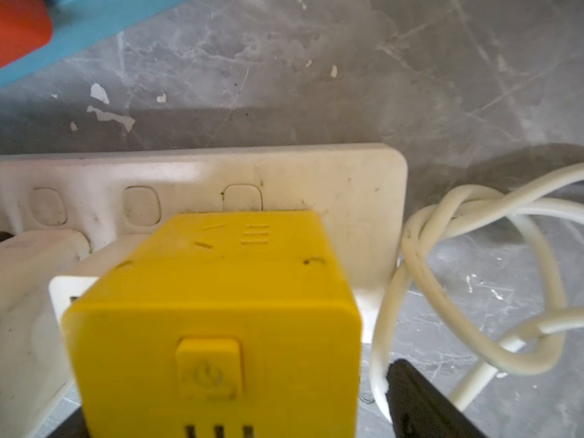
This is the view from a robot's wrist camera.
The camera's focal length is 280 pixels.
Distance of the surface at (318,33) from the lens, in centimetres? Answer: roughly 11.5 cm
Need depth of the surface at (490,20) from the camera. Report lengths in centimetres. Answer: roughly 11.6 cm
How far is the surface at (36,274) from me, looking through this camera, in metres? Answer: roughly 0.086 m
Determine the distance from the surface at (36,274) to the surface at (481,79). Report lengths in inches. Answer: roughly 7.1 in
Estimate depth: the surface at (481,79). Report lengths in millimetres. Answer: roughly 122 mm
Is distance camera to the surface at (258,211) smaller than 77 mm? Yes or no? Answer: no
